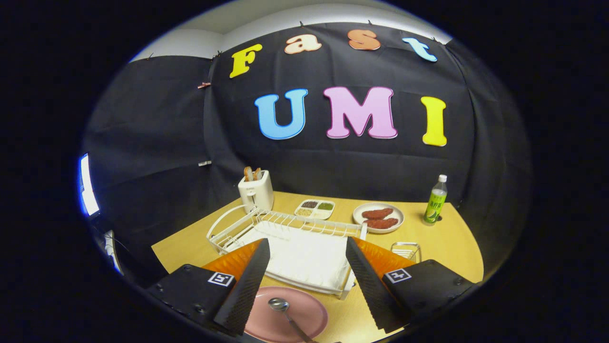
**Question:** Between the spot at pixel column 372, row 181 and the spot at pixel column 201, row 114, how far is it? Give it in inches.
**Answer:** 48.8 inches

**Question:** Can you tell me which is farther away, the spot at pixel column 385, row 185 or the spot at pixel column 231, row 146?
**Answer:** the spot at pixel column 231, row 146

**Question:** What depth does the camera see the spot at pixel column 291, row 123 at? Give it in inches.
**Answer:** 30.4 inches

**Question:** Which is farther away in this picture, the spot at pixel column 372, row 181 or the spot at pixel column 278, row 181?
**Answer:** the spot at pixel column 278, row 181

